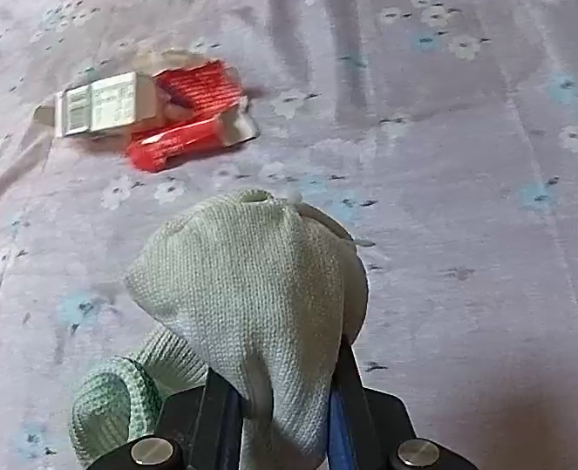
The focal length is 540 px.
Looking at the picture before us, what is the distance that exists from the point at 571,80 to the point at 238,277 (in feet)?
0.945

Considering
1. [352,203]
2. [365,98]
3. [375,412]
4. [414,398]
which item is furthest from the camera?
[365,98]

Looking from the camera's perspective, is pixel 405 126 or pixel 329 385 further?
pixel 405 126

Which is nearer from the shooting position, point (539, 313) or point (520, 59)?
point (539, 313)

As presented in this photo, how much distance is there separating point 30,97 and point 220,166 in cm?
23.4

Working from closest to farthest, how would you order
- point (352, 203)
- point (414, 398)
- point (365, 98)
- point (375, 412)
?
point (375, 412) → point (414, 398) → point (352, 203) → point (365, 98)

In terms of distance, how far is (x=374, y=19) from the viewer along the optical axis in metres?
0.375

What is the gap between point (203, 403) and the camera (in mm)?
92

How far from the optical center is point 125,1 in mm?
483

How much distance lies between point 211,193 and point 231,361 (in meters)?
0.228

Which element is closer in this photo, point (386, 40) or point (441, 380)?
point (441, 380)

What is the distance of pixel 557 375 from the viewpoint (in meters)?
0.214

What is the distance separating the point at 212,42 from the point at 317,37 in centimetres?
8.8

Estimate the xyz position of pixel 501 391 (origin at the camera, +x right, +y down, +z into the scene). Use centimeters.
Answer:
(9.5, 7.0, 21.9)

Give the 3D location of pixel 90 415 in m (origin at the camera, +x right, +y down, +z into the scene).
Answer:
(-0.047, 0.043, 0.116)

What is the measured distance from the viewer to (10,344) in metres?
0.298

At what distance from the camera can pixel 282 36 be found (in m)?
0.384

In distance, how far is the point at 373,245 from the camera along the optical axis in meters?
0.276

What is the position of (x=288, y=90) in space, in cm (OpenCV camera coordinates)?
(0.0, -9.8, 35.3)

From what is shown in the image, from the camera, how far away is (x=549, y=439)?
0.200 metres

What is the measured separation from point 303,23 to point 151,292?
325mm

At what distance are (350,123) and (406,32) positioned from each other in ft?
0.315

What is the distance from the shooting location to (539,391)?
21.3cm
